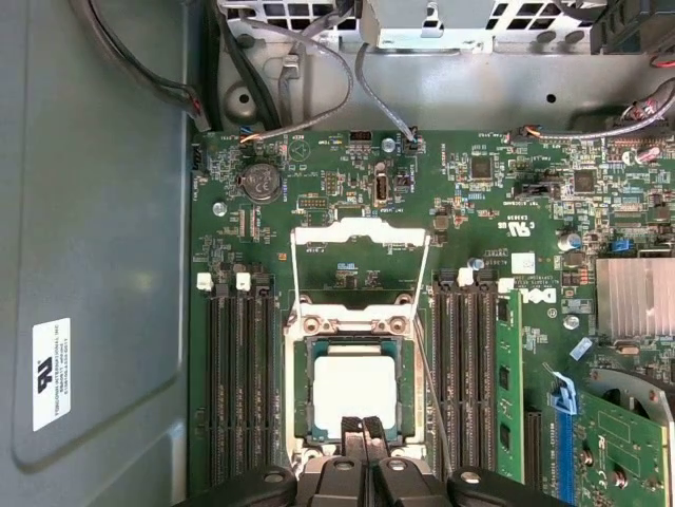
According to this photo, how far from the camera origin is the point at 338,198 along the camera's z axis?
0.765ft

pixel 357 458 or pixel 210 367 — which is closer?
pixel 357 458

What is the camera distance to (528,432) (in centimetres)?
21.8

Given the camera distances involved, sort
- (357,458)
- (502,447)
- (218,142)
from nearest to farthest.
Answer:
1. (357,458)
2. (502,447)
3. (218,142)

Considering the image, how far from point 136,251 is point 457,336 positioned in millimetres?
164

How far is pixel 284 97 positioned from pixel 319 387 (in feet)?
0.55

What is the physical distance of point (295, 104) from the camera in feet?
0.83

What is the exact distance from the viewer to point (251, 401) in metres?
0.23

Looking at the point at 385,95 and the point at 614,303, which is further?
the point at 385,95

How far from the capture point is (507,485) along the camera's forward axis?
0.10m

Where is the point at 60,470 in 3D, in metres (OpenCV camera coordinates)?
(-0.085, 0.065, 0.126)

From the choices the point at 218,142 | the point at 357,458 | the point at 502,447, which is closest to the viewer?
the point at 357,458

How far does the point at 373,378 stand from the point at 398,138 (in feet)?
0.43

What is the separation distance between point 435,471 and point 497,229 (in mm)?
136

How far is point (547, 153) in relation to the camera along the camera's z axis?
0.23 m

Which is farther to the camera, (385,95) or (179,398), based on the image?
(385,95)

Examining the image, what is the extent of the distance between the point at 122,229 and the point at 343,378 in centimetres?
12.8

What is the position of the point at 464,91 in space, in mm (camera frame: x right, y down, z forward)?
(76, -101, 250)

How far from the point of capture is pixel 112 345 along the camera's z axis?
0.16 meters

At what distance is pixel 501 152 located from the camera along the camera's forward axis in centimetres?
23.4

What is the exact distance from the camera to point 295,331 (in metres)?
0.23

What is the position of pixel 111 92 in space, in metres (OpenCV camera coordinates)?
(-0.086, -0.063, 0.157)

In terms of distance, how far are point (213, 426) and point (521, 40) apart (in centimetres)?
28.5
